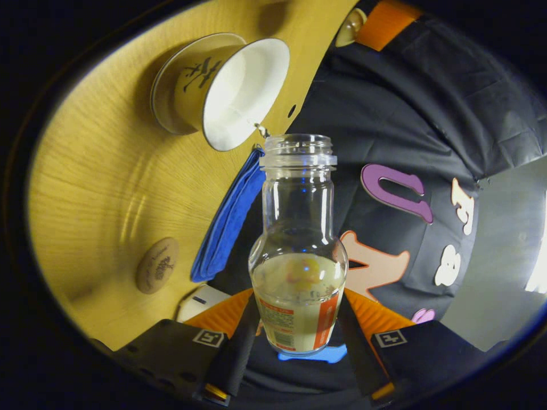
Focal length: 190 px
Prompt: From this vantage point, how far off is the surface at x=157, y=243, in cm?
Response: 17.7

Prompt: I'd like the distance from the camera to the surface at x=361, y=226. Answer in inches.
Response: 20.2

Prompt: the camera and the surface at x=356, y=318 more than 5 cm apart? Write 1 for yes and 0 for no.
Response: 1

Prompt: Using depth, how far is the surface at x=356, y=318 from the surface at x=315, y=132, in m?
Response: 0.644

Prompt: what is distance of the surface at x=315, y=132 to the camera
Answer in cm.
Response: 59.5

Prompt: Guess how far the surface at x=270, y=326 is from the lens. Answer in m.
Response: 0.093

